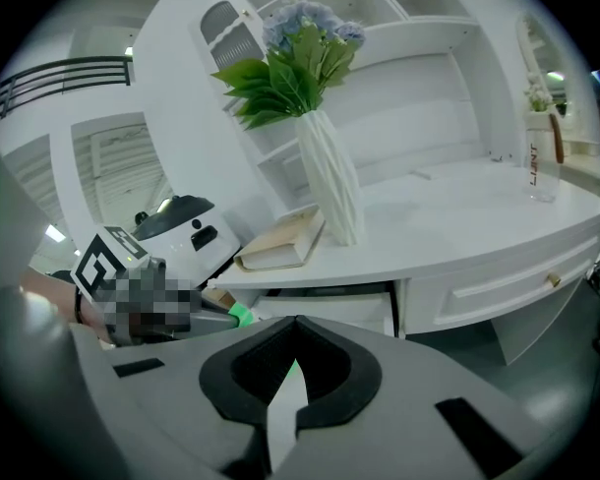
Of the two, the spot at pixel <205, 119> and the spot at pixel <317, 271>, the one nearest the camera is the spot at pixel <317, 271>.
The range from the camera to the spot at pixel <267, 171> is 56.6 cm.
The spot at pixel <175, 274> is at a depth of 55.1 cm.
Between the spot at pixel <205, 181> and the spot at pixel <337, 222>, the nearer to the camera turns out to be the spot at pixel <337, 222>.
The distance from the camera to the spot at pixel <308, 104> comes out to 16.8 cm.
